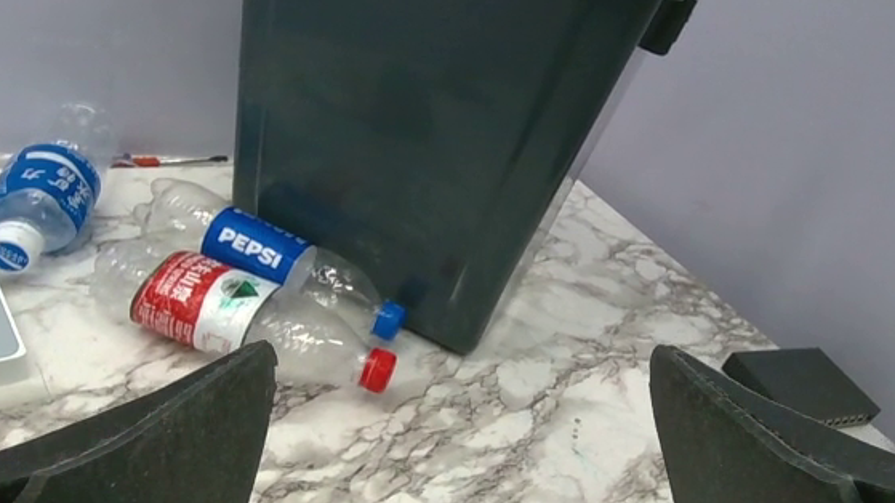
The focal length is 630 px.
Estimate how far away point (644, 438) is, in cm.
56.2
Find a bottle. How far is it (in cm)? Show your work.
Position in the image: (202, 303)
Opposite edges: (97, 262), (391, 375)
Size in pixels = sqrt((391 - 97)^2 + (375 - 262)^2) = 315 px
True size ≈ 22.9 cm
Distance from the camera = focal length * true size / size in pixels = 630 * 22.9 / 315 = 45.8 cm
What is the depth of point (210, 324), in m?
0.437
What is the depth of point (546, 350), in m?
0.615
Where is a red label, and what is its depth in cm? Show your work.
Position in the image: (167, 305)
Opposite edges: (158, 332), (197, 253)
Size in pixels = sqrt((197 - 158)^2 + (332 - 253)^2) = 88 px
True size ≈ 6.4 cm
Distance from the camera = focal length * true size / size in pixels = 630 * 6.4 / 88 = 45.8 cm
